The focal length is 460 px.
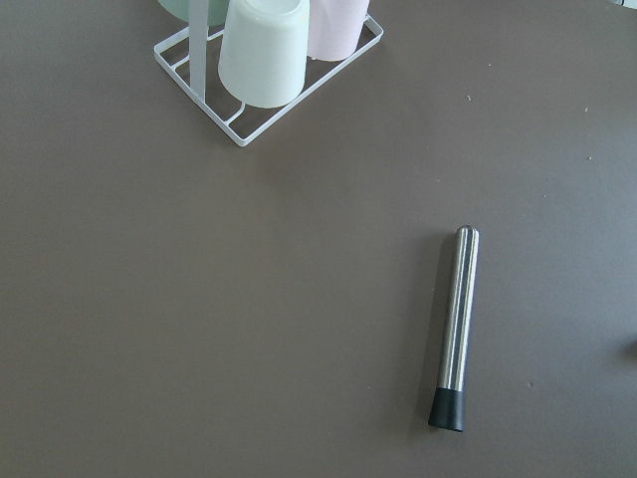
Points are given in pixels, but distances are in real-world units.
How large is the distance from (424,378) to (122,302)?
0.960 ft

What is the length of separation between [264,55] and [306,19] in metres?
0.041

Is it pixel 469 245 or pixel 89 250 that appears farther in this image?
pixel 469 245

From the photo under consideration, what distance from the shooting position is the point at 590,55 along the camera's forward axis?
642 mm

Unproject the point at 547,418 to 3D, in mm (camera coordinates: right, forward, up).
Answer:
(237, 477, -183)

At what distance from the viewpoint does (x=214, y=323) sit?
1.385 ft

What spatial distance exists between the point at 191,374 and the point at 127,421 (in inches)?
2.42

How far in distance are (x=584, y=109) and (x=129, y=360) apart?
2.039ft

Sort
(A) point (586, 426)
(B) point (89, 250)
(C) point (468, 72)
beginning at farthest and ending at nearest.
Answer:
(C) point (468, 72)
(A) point (586, 426)
(B) point (89, 250)

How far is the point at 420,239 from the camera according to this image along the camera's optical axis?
497 mm

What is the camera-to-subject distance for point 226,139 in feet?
1.555

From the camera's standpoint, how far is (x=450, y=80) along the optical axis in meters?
0.568

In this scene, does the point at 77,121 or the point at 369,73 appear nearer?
the point at 77,121

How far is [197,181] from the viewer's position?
45.4cm

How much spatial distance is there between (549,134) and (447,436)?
388 millimetres

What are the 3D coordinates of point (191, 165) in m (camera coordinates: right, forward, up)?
(-0.126, 0.457, 0.075)

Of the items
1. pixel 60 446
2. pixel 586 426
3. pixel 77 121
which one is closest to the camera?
pixel 60 446

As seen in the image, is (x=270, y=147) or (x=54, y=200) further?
(x=270, y=147)

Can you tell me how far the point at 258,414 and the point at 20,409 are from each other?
7.50 inches

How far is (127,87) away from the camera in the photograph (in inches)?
18.25

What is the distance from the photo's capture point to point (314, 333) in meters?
0.442

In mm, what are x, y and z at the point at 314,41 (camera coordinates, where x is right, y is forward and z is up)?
(-4, 405, 175)

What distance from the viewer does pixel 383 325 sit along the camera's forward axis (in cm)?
46.1
